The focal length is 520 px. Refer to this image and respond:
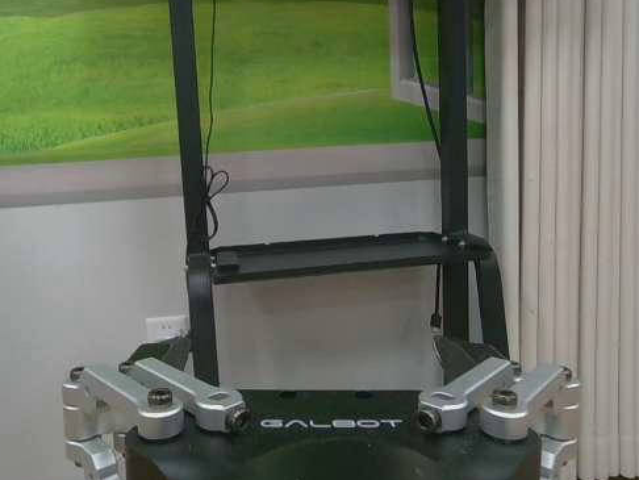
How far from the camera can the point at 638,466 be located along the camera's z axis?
117.3cm

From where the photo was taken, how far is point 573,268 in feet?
3.587

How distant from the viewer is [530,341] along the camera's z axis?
1.093 m

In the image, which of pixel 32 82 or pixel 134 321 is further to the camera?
pixel 134 321

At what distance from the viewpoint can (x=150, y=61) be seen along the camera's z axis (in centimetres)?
101.4

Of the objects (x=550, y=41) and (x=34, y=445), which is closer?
(x=550, y=41)

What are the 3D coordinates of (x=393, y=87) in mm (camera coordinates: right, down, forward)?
(159, -330, 1113)

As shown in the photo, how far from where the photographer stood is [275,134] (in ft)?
3.555

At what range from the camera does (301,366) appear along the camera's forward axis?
1177 mm

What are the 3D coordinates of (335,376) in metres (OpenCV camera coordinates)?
(0.036, 0.315, 1.196)

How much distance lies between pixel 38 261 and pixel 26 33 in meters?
0.458

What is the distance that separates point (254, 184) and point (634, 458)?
1021 mm

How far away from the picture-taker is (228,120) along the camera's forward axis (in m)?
1.061

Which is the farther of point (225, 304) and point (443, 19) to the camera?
point (225, 304)

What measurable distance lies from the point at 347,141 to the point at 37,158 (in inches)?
25.37

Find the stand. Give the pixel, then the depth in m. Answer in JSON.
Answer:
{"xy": [334, 255], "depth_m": 0.907}

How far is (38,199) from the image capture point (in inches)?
40.04

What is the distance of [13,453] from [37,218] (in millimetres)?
523
